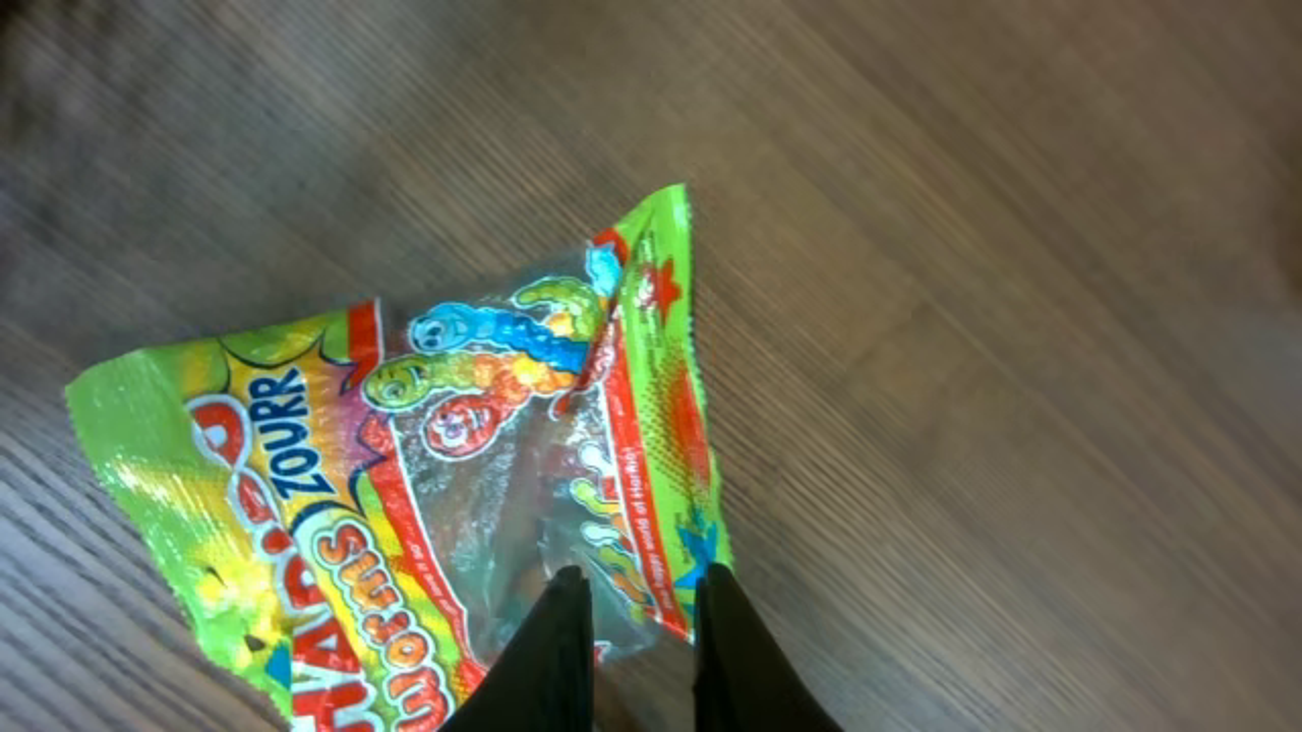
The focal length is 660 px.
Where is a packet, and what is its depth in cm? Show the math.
Pixel: (363, 474)
Opposite edges: (165, 576), (702, 411)
Span in the image = √((702 - 165)² + (576 - 411)²) = 562 px
Actual span ≈ 16.3 cm
Distance from the camera = focal length × actual span / span in the image = 660 × 16.3 / 562 = 19.1 cm
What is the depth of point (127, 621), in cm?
19.4
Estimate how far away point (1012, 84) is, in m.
0.24
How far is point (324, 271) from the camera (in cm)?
20.3
